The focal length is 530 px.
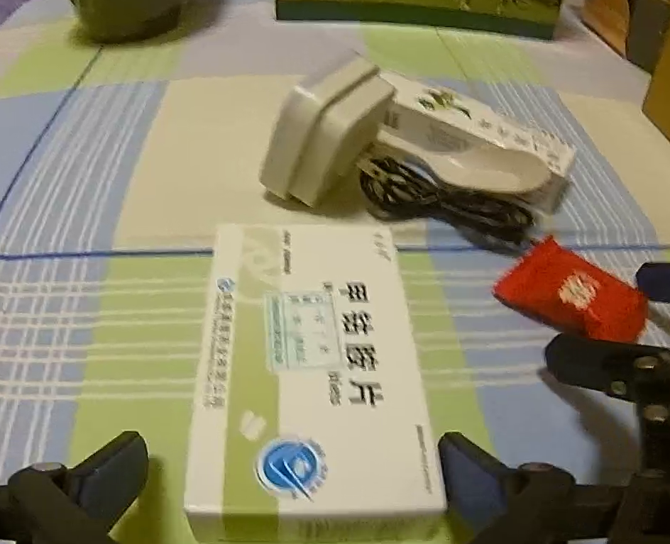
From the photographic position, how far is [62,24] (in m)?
0.419

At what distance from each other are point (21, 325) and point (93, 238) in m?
0.055

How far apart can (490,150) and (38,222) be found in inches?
9.07

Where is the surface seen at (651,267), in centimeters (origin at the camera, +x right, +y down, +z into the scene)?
(14.0, -0.5, 20.4)

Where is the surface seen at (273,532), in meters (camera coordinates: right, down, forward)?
(-0.016, 0.071, 0.131)

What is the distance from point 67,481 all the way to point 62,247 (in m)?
0.154

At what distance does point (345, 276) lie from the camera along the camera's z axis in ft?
0.604

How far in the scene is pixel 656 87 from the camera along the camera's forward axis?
356 millimetres

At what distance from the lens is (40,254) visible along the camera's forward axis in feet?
0.709

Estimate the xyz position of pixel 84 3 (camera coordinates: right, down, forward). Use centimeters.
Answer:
(-19.1, -21.7, 34.4)

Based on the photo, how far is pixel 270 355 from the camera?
15.4 cm

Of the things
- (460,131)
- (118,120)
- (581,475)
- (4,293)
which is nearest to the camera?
(581,475)

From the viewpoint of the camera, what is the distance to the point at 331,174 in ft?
0.747

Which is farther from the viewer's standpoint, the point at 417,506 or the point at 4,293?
the point at 4,293

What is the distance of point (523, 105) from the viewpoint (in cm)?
35.1

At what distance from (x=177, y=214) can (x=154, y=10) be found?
9.30 inches

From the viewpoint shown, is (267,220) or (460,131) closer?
(267,220)

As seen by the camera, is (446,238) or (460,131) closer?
(446,238)

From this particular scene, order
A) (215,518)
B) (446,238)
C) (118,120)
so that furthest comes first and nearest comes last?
(118,120) > (446,238) > (215,518)

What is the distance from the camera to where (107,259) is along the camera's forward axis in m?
0.217

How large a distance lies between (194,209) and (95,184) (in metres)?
0.061

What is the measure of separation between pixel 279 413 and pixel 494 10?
43.9 centimetres

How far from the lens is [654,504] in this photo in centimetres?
7.6
